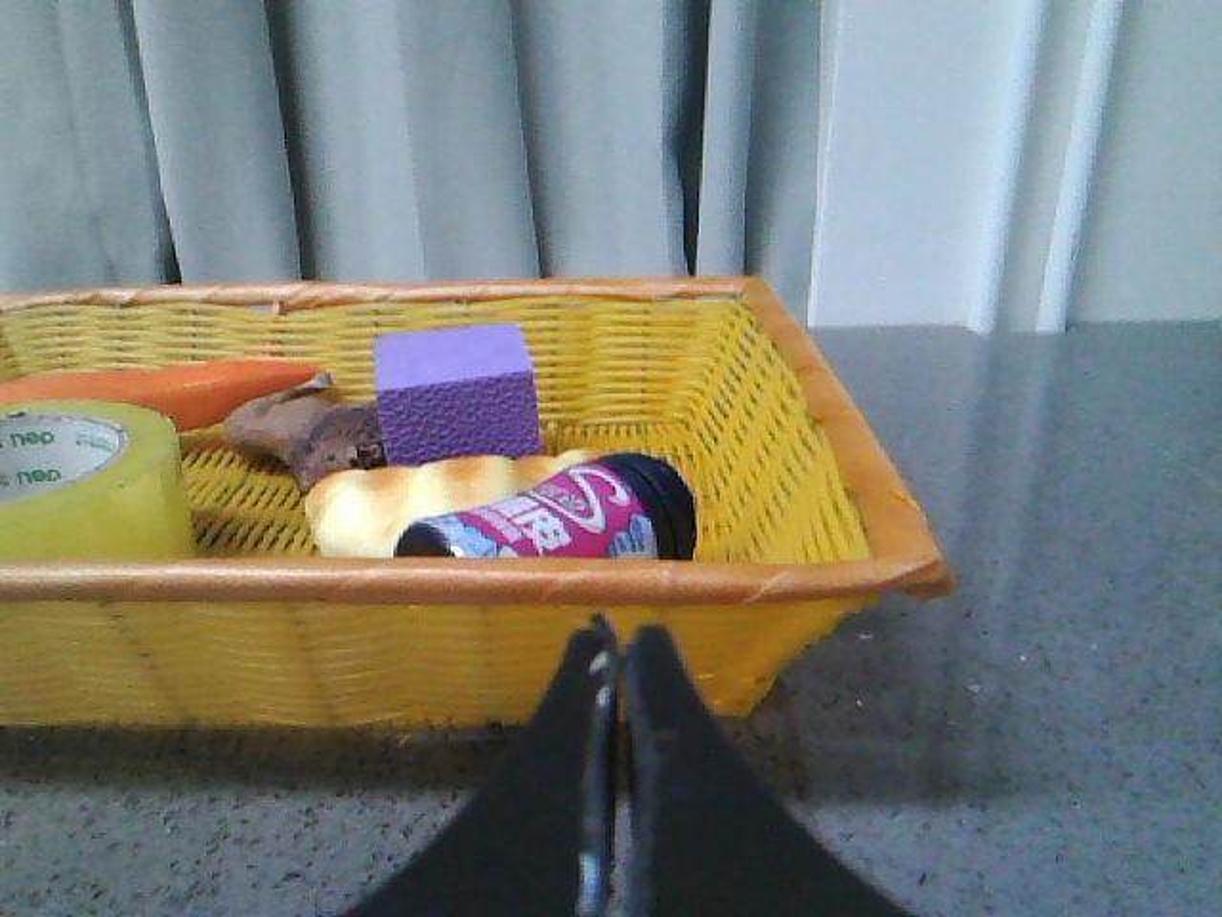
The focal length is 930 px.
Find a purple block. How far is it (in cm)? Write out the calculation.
Location: (455, 386)
Edge pixels: (377, 402), (532, 387)
Size in the image = sqrt((532 - 377)^2 + (402 - 387)^2) = 156 px
Physical size ≈ 5.7 cm
Distance = focal length * physical size / size in the image = 930 * 5.7 / 156 = 34.0 cm
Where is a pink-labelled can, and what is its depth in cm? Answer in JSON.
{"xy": [625, 505], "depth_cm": 26.9}
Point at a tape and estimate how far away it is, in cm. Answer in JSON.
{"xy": [86, 501], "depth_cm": 27.5}
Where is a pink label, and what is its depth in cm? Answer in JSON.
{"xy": [583, 514], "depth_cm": 26.3}
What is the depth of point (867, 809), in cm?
23.1
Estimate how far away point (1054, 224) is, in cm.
62.1
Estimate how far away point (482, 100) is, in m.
0.590
